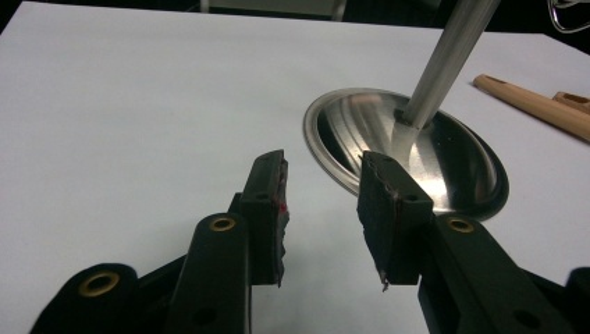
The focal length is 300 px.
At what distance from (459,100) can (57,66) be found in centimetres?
34.4

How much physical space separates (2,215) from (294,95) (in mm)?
191

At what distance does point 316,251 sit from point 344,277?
0.017 metres

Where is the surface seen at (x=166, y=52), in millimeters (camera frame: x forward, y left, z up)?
(265, 113, 102)

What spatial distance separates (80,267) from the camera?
0.120m

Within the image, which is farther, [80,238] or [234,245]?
[80,238]

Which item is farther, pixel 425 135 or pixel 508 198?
pixel 425 135

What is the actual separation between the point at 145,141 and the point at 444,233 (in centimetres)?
16.8

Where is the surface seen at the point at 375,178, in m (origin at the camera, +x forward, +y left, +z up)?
(0.088, -0.023, -0.003)

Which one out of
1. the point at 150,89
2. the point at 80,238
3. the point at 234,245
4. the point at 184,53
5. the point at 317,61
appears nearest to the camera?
the point at 234,245

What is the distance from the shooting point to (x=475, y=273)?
0.054m

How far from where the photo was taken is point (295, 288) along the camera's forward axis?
0.129 meters

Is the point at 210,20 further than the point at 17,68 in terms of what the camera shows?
Yes

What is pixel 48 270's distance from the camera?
0.382 ft

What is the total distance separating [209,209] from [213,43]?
20.5 cm

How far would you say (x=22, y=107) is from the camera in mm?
180

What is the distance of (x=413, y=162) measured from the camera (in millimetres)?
200

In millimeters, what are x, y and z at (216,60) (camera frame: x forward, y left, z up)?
(270, 70, 96)

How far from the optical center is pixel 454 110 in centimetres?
27.7

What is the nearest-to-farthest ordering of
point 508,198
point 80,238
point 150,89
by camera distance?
point 80,238 < point 508,198 < point 150,89

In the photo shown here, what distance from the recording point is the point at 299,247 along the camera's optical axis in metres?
0.144

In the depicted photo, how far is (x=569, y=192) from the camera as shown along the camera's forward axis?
214 mm

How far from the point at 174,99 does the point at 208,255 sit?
18.1 cm
